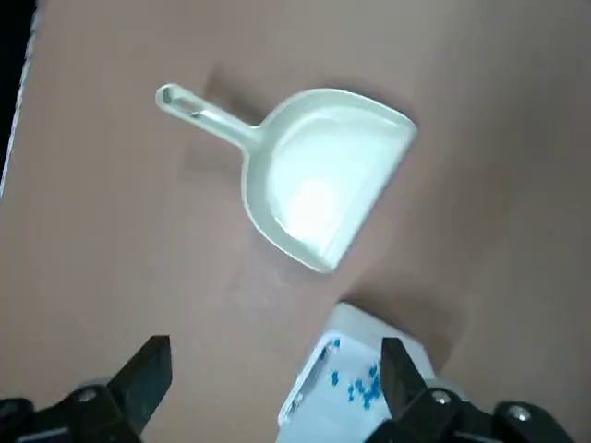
**How far left/right must the TCP travel to sit in line with the cream dustpan at (313, 189)? Report lengths in millimeters. Answer in a sentence.**
Measured sideways from the fingers, the position of the cream dustpan at (313, 189) is 25 millimetres right.

**In the robot's wrist image, does the tool tip move up or down to aim at the little blue capsule shells at (361, 386)? Answer in a sentence.**
To point straight at the little blue capsule shells at (361, 386), the robot's hand shifts in its camera picture down.

**How far should the hand move laterally to line up with the little blue capsule shells at (361, 386)? Report lengths in millimeters. Answer in a sentence.**
The TCP must translate sideways to align with the little blue capsule shells at (361, 386), by 97 millimetres right.

**How far should the fingers shift up or down, in the wrist frame, to be in line with the cream dustpan at (313, 189)? Report lengths in millimeters. Answer in a sentence.**
In the gripper's frame, the cream dustpan at (313, 189) sits relative to its pointing line, up or down, at 58 millimetres up.

**What's the along-axis gap between the gripper tips and the cream dustpan at (313, 189)? Report lengths in millimeters. Answer in a sentence.**
Along the tool axis, the cream dustpan at (313, 189) sits beyond the tool tip by 356 millimetres.

**From where this photo was taken, how far away is the little blue capsule shells at (361, 386)? Report lengths in millimeters. Answer in a sentence.**
The z-distance from the camera to the little blue capsule shells at (361, 386) is 522 millimetres.

